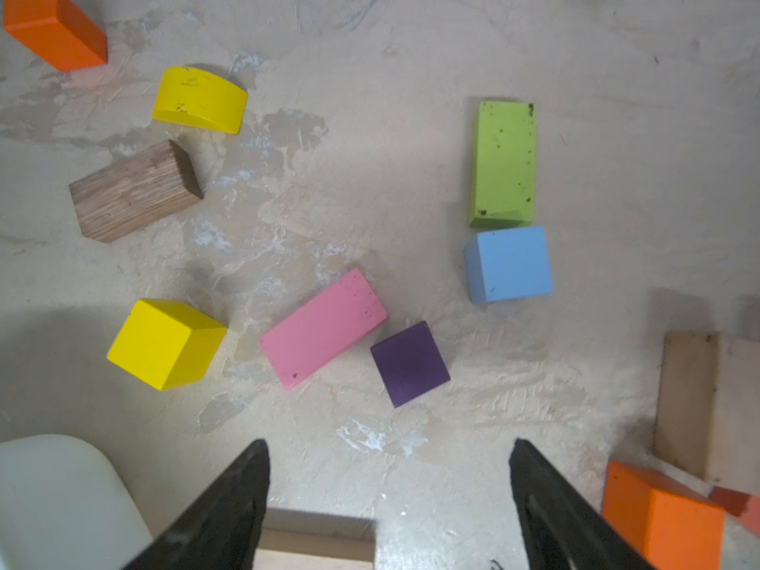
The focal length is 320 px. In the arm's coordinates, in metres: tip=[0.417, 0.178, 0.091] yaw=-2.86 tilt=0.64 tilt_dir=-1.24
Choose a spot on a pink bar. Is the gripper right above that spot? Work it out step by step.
Pink bar: pixel (322, 328)
Where the gripper would land: (398, 413)
Gap right in the picture: about -0.037 m
Gap up in the picture: about 0.040 m
Picture right, in the arm's axes = (cos(yaw), sin(yaw)) = (cos(-2.86), sin(-2.86)) = (-0.961, -0.278)
Picture up, in the arm's axes = (-sin(yaw), cos(yaw)) = (0.278, -0.961)
Move = gap right * picture right + gap up * picture up = -0.037 * (-0.961, -0.278) + 0.040 * (0.278, -0.961) = (0.047, -0.028) m
New position = tip + move = (0.417, 0.178) + (0.047, -0.028) = (0.464, 0.150) m
Distance to move = sqrt(0.047^2 + (-0.028)^2) = 0.055 m
Lined up (within 0.02 m)? 0.055 >= 0.02, so no
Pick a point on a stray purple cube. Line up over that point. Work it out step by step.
Stray purple cube: pixel (409, 362)
Where the gripper would land: (398, 413)
Gap right in the picture: about 0.006 m
Gap up in the picture: about 0.025 m
Picture right, in the arm's axes = (cos(yaw), sin(yaw)) = (cos(-2.86), sin(-2.86)) = (-0.961, -0.278)
Picture up, in the arm's axes = (-sin(yaw), cos(yaw)) = (0.278, -0.961)
Move = gap right * picture right + gap up * picture up = 0.006 * (-0.961, -0.278) + 0.025 * (0.278, -0.961) = (0.001, -0.026) m
New position = tip + move = (0.417, 0.178) + (0.001, -0.026) = (0.418, 0.152) m
Distance to move = sqrt(0.001^2 + (-0.026)^2) = 0.026 m
Lined up to begin with (within 0.02 m)? 0.026 >= 0.02, so no
